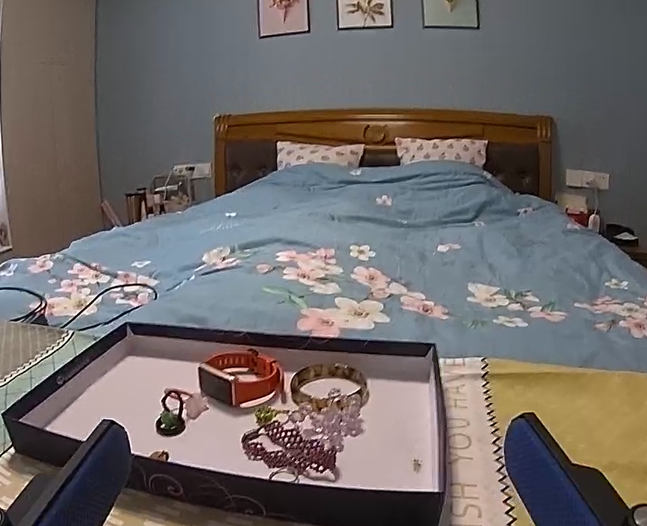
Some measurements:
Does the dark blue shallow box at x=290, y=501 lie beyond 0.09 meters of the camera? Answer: yes
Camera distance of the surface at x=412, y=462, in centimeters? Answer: about 27 centimeters
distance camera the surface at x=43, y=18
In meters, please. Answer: about 2.12 meters
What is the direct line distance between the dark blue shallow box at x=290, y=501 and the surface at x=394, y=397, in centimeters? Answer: about 15 centimeters
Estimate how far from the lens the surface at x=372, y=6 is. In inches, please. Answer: about 86 inches
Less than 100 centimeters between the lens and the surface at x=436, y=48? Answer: no
